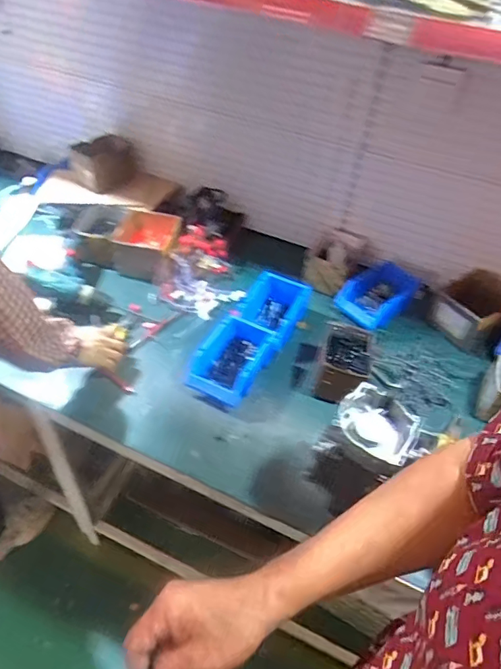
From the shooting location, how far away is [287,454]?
90.1 centimetres

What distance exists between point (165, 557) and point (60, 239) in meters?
0.885

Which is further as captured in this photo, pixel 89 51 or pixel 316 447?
pixel 89 51

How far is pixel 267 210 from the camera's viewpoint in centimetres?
135.5

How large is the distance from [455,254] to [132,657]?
1.085m

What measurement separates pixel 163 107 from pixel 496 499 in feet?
4.034

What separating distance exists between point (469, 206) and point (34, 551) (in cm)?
149.5

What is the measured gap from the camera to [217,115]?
1.225m

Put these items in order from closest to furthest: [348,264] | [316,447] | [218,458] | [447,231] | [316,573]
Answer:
[316,573], [316,447], [218,458], [447,231], [348,264]

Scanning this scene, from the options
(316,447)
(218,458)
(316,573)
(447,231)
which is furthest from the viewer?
(447,231)

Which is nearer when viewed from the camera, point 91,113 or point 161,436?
point 161,436

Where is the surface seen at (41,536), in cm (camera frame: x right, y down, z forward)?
(-62.0, 59.8, 140.9)

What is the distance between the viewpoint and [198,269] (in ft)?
4.141

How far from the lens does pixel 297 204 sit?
132.1 cm

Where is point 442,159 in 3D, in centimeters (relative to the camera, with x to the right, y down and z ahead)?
(41.8, -38.0, 103.6)

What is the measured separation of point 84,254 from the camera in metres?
1.218

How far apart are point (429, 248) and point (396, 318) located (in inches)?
8.61

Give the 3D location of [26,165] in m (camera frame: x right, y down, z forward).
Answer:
(-0.734, -0.551, 1.557)

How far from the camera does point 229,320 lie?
3.359 feet

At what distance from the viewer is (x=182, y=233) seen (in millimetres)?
1209

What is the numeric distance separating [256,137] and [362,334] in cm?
60.1

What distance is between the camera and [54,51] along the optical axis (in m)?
1.239

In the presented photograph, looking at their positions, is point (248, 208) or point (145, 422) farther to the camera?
point (248, 208)
